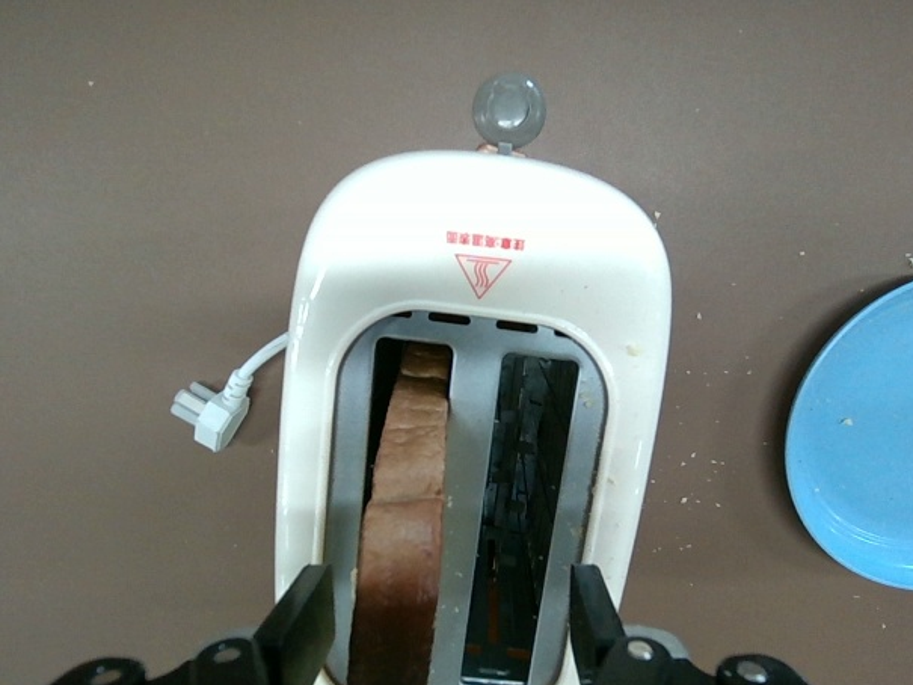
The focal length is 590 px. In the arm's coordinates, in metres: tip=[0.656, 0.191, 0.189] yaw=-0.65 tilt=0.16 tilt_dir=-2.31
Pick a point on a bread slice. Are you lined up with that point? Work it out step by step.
Bread slice: pixel (400, 530)
Going straight down, the gripper lands at: (451, 589)
Error right in the image: about -0.009 m
Error up in the image: about 0.031 m
Image right, in the arm's axes = (cos(yaw), sin(yaw)) = (cos(-0.65), sin(-0.65)) = (0.796, -0.605)
Image up, in the arm's axes = (-sin(yaw), cos(yaw)) = (0.605, 0.796)
Move = error right * image right + error up * image up = -0.009 * (0.796, -0.605) + 0.031 * (0.605, 0.796) = (0.012, 0.030) m
Goal = tip + move = (0.656, 0.191) + (0.012, 0.030) = (0.668, 0.221) m
Length of the move = sqrt(0.012^2 + 0.030^2) = 0.032 m
Lined up (within 0.02 m)? 0.032 >= 0.02, so no
